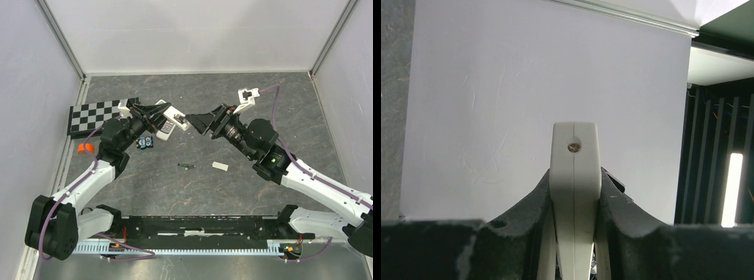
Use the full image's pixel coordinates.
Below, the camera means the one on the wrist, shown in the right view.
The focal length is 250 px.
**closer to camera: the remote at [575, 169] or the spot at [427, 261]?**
spot at [427, 261]

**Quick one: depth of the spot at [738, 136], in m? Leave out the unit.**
1.974

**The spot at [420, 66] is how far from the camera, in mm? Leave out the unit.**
732

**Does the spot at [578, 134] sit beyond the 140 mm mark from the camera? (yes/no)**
No

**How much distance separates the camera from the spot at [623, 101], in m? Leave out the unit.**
0.894

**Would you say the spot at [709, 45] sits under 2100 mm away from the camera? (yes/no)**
Yes

